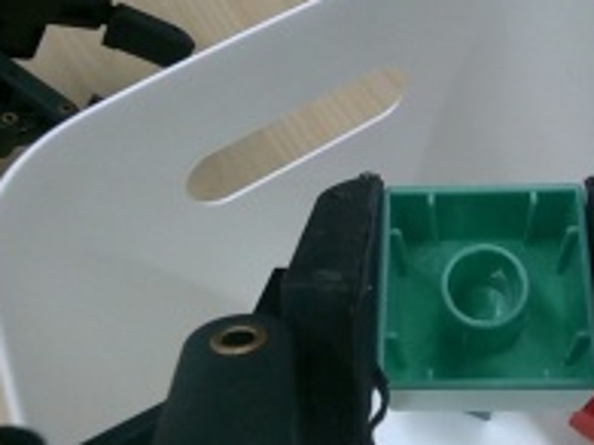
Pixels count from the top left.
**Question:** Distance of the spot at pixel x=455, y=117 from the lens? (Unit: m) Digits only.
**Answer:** 0.255

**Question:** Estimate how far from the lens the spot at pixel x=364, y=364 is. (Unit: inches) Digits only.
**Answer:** 3.2

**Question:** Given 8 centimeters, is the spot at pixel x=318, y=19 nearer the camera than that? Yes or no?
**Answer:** No

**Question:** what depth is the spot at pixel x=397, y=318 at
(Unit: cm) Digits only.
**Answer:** 10.0

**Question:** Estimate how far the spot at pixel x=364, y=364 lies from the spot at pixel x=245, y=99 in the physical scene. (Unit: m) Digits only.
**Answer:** 0.140

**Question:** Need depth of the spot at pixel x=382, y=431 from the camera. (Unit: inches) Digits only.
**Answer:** 10.6

